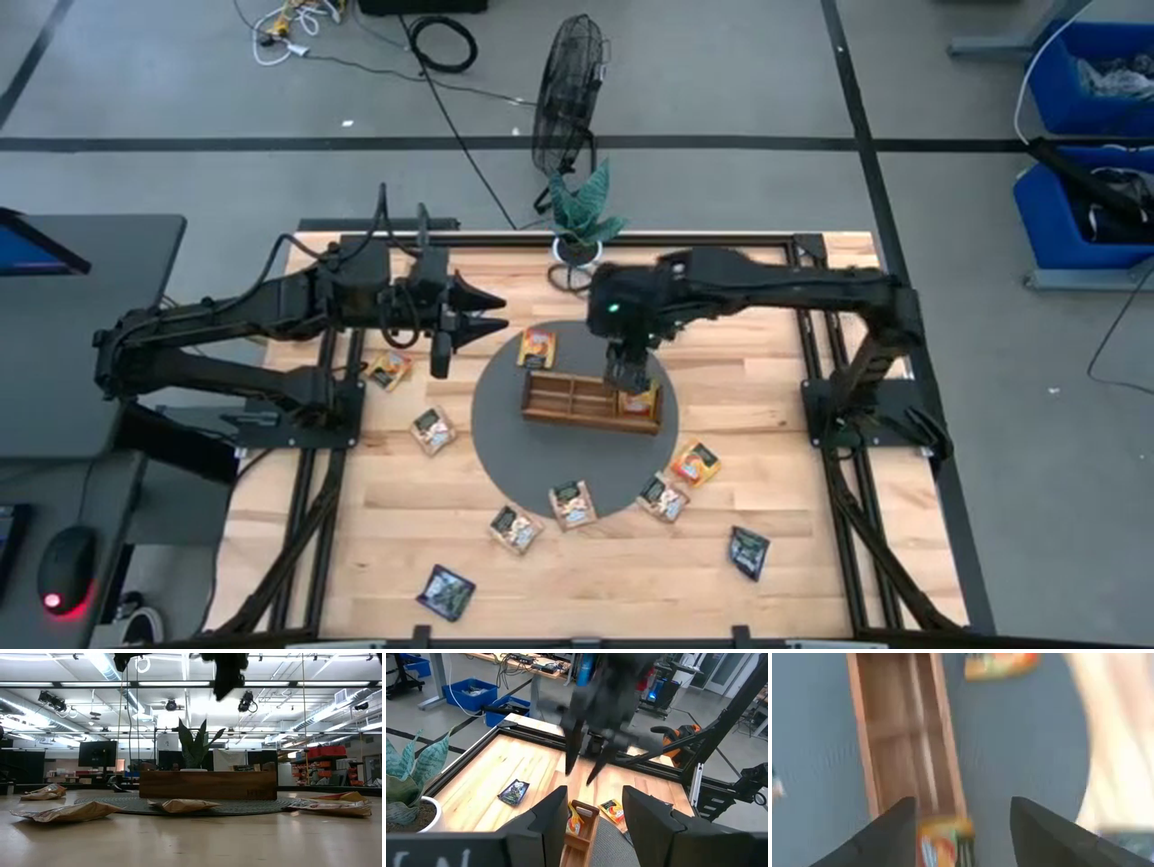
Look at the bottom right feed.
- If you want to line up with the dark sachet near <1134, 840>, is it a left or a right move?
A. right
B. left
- A
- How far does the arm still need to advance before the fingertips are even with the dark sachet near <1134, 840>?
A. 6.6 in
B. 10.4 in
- A
